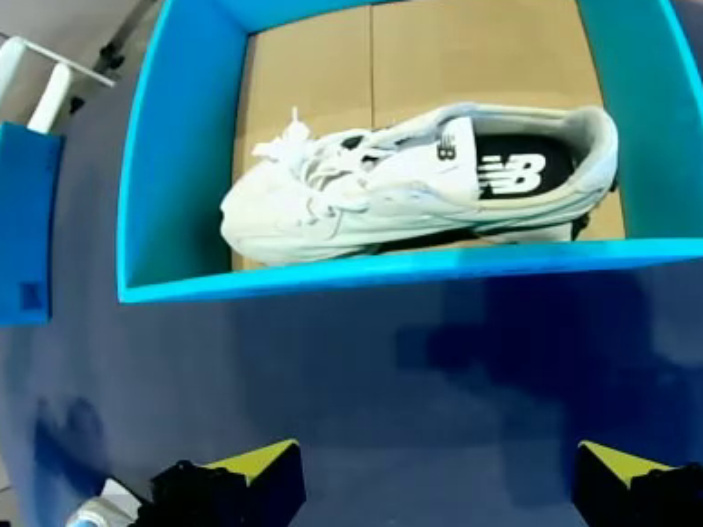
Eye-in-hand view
What's the depth to the spot at pixel (488, 35)? Tell me briefly.
Answer: Around 30.2 cm.
State how much farther from the camera the spot at pixel (134, 412) is than the spot at pixel (377, 455). Tell me briefly.
Answer: Roughly 9.3 cm farther from the camera.
what is distance of the spot at pixel (649, 392) to the camera
Tell me briefly.
Answer: About 24.0 cm.
At what distance from the camera does the spot at pixel (370, 15) appear? Tell me briefly.
Answer: The depth is 33.7 cm.
What depth does the camera see the spot at pixel (694, 35) at? Tell me briefly.
Answer: It's about 23.9 cm away.
What's the distance from my viewpoint to the spot at pixel (261, 321)? Tell me briefly.
Answer: It's roughly 34.8 cm from the lens.
